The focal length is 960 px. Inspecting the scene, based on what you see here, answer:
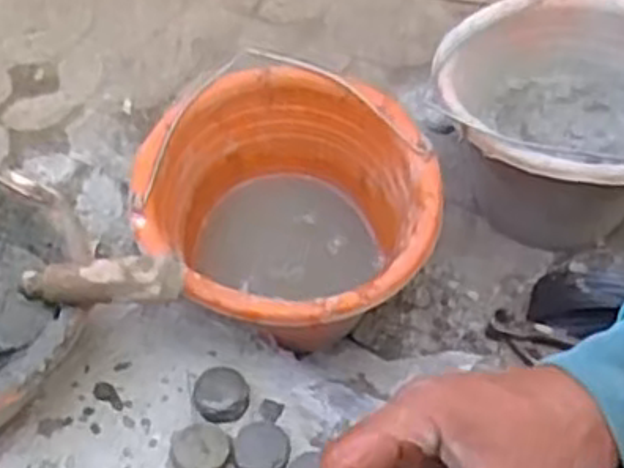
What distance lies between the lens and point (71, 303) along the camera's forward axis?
70.4 cm

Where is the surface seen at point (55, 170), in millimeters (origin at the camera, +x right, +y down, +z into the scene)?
(-269, -65, 998)

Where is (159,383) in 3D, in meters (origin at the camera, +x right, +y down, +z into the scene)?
(-0.124, 0.123, 0.772)

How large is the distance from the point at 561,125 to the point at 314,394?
16.65 inches

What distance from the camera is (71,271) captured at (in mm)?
690

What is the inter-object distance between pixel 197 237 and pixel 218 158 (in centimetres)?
7.5

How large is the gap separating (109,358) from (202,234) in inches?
6.06

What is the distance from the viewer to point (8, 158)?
1.001 meters

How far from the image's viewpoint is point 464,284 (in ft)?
3.036

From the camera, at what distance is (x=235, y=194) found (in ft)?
2.924

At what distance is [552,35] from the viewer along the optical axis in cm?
95.4

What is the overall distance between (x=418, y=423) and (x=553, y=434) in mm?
51

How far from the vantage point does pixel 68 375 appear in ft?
2.548

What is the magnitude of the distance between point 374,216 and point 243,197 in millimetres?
123

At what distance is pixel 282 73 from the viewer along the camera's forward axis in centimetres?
85.8

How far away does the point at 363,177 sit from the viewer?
2.885 ft

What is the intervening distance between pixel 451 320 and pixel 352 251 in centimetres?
11.7

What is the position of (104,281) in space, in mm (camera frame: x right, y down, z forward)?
(-149, 34, 682)
